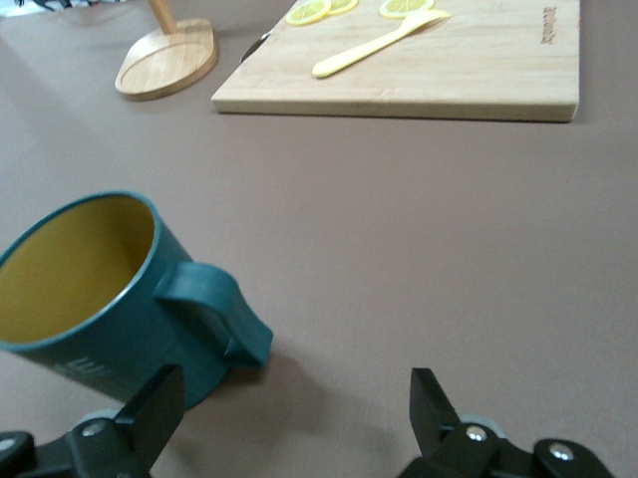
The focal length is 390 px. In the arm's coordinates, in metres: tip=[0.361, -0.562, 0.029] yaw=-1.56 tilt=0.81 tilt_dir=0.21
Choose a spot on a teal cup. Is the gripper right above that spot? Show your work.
Teal cup: pixel (175, 311)
Where the gripper would land: (318, 415)
Gap right in the image ≈ -0.044 m
Gap up in the image ≈ 0.024 m
Image right, in the arm's axes = (cos(yaw), sin(yaw)) = (cos(-1.56), sin(-1.56)) = (0.011, -1.000)
Image up, in the arm's axes = (-sin(yaw), cos(yaw)) = (1.000, 0.011)
Move = gap right * image right + gap up * image up = -0.044 * (0.011, -1.000) + 0.024 * (1.000, 0.011) = (0.024, 0.044) m
New position = tip + move = (0.361, -0.562) + (0.024, 0.044) = (0.385, -0.518) m
Distance to move = sqrt(0.024^2 + 0.044^2) = 0.050 m
Lined up (within 0.02 m)? 0.050 >= 0.02, so no
